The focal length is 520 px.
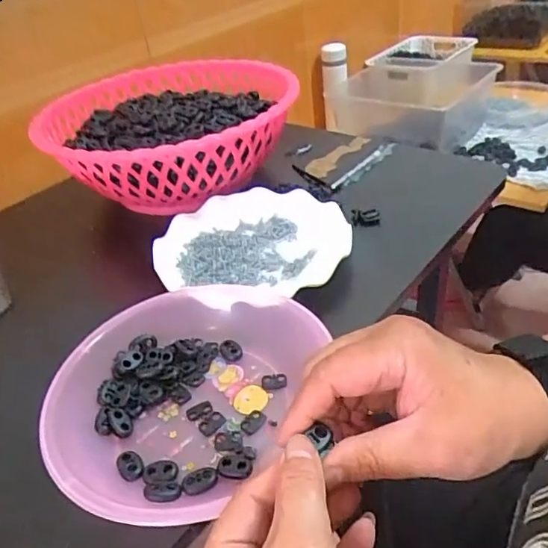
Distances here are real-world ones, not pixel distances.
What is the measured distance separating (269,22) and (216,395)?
0.999 m

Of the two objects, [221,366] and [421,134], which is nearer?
[221,366]

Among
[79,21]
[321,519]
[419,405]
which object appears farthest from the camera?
[79,21]

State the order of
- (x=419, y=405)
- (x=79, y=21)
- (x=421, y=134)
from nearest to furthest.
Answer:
(x=419, y=405) → (x=79, y=21) → (x=421, y=134)

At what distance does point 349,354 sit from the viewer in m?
0.250

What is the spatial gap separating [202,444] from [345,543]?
13.0cm

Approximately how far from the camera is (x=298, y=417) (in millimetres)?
248

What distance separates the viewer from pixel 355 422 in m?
0.280

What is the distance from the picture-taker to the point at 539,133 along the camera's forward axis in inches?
45.21

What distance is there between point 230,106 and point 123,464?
398 mm

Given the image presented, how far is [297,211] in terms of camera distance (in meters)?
0.532

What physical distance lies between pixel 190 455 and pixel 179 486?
0.026 metres

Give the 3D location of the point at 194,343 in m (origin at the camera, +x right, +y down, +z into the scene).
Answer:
(-0.063, 0.055, 0.410)

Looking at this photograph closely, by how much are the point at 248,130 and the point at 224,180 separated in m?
0.062

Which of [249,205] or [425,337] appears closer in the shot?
[425,337]

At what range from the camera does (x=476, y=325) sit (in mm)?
1342

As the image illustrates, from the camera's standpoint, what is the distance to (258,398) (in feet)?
1.208

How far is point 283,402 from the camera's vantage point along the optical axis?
367mm

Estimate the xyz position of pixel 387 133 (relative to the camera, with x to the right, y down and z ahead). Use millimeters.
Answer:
(236, -291, 1074)

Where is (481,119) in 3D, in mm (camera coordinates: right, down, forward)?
(475, -353, 1186)

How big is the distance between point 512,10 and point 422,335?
1.595 m

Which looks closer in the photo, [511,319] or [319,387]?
[319,387]

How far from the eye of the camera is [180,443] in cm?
34.6
